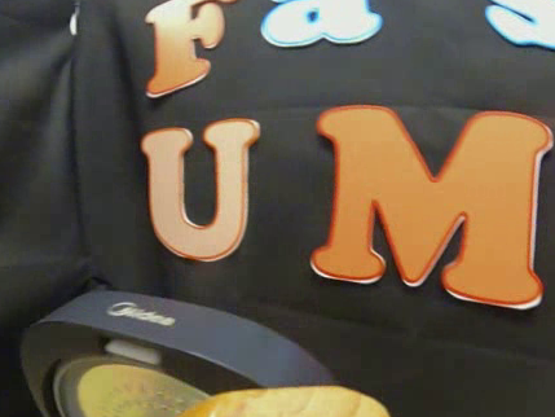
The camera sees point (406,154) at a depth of 61 cm.
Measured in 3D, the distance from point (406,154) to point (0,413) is 113 cm.
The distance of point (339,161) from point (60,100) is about 77 cm.
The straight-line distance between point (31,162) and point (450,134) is 91 cm.
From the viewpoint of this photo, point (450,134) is 59 cm away.
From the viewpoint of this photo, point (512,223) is 54 cm away.
